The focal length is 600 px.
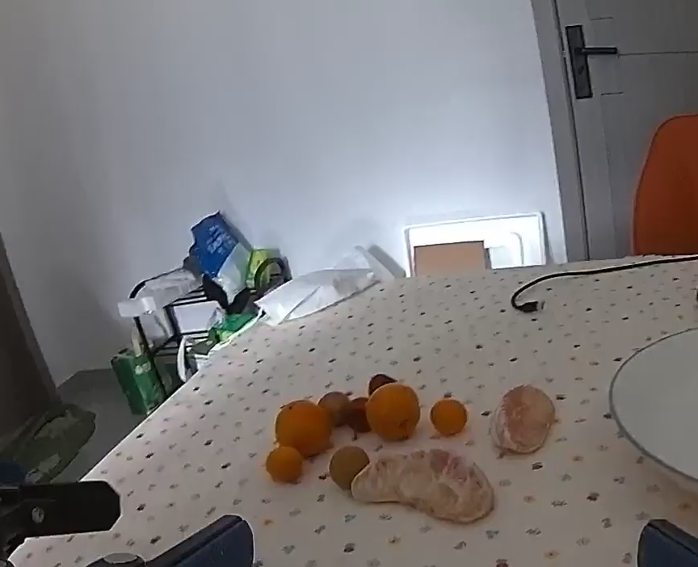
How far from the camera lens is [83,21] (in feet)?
7.179

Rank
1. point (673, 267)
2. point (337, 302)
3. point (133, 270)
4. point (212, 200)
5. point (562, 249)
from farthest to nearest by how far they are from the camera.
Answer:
point (133, 270) → point (212, 200) → point (562, 249) → point (337, 302) → point (673, 267)

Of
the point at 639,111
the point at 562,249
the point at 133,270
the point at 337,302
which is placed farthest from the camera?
the point at 133,270

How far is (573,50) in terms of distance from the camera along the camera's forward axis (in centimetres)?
165.5

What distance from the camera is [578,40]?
164.2cm

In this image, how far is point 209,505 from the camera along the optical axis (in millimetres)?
386

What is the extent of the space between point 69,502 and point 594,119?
71.86 inches

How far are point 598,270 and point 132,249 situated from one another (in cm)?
219.3

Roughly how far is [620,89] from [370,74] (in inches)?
31.18

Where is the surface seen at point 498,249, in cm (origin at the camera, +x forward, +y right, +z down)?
(192.8, 48.4, -11.8)

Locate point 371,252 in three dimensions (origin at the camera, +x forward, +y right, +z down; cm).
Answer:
(211.9, 7.6, -10.9)

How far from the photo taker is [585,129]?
5.653 feet

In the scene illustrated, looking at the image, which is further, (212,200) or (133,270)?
(133,270)

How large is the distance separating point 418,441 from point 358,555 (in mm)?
115

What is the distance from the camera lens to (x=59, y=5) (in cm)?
219.9

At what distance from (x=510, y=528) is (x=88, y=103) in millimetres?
2508

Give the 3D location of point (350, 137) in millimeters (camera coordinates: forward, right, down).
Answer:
(2012, -5, -496)

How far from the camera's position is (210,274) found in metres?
2.066

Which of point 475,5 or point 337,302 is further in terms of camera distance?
point 475,5

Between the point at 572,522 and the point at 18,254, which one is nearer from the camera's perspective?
the point at 572,522

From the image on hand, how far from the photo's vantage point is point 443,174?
1942mm

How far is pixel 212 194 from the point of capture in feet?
7.402

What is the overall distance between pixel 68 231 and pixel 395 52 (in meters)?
1.648
